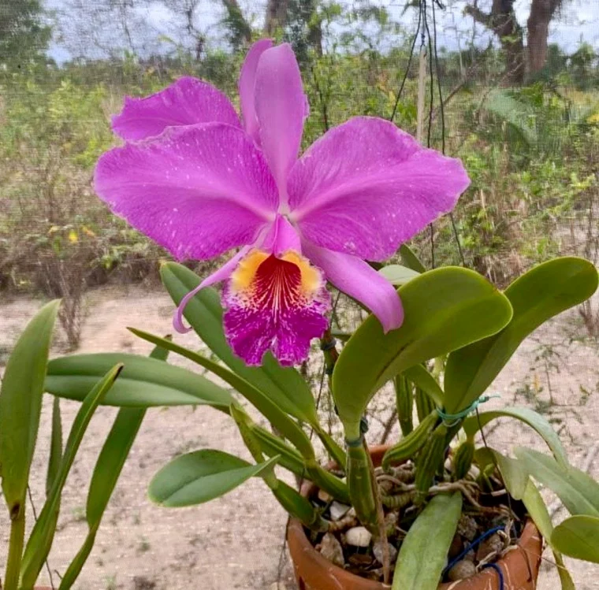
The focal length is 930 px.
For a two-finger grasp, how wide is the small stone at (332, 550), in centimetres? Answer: Around 1.3 centimetres, I'd say.
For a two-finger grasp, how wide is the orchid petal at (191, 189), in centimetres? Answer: Around 6.4 centimetres, I'd say.
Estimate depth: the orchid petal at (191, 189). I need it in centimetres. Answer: 44.9 centimetres.
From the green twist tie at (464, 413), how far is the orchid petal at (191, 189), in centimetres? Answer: Straight line: 21.0 centimetres.
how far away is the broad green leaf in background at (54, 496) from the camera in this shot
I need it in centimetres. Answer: Approximately 51.6 centimetres.
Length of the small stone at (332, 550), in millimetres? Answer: Probably 22 millimetres.
